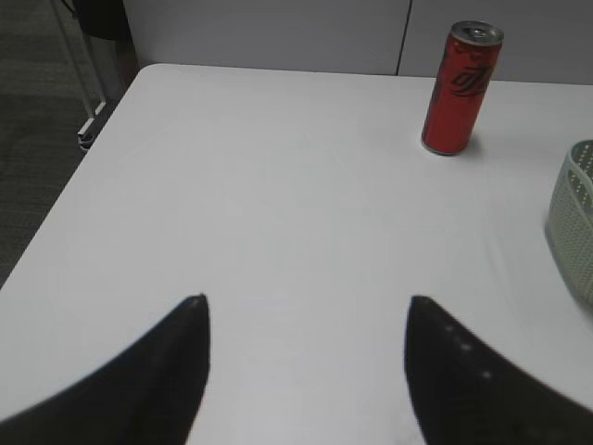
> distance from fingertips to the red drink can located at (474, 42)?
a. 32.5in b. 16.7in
b.
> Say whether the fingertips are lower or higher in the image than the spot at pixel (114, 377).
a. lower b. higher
b.
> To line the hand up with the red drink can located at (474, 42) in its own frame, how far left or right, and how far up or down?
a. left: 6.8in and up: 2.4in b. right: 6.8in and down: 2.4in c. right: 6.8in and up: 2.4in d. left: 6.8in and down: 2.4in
c.
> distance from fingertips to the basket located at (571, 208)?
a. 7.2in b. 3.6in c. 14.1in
c.
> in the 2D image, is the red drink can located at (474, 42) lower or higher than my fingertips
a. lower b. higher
b.
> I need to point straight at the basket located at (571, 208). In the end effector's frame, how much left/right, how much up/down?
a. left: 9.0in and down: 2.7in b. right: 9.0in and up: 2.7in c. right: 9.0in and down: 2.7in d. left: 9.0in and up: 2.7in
c.
